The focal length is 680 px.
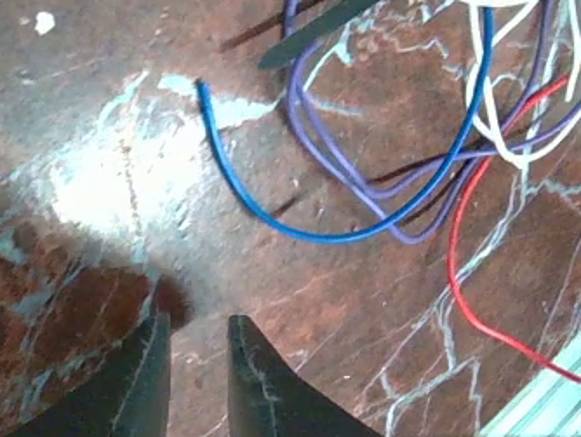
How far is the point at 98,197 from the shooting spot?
0.422ft

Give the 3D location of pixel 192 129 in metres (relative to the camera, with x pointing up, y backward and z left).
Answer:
(0.018, -0.139, 0.020)

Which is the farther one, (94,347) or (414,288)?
(414,288)

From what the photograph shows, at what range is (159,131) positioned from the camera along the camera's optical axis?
0.439ft

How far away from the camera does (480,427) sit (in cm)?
27.5

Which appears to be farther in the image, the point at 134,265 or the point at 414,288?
the point at 414,288

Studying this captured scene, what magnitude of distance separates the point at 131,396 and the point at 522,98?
0.169 metres

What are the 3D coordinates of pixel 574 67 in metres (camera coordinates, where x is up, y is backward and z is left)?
(0.049, -0.237, -0.092)

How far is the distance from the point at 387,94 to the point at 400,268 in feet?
0.177

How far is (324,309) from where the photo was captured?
0.610ft

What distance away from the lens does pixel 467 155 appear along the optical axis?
0.206 metres

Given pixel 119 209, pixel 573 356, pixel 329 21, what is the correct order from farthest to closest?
pixel 573 356 → pixel 329 21 → pixel 119 209

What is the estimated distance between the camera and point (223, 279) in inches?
6.20

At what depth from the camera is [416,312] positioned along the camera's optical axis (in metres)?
0.218

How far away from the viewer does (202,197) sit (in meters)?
0.146

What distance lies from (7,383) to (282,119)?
82 mm

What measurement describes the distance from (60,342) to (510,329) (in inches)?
7.33

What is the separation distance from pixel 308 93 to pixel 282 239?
0.035 m

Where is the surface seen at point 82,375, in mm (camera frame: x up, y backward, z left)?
(-33, -138, 44)

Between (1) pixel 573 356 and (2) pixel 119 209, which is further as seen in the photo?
(1) pixel 573 356

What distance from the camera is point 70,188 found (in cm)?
12.4

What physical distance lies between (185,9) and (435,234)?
113 millimetres

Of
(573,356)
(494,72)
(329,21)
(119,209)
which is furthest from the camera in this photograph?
(573,356)
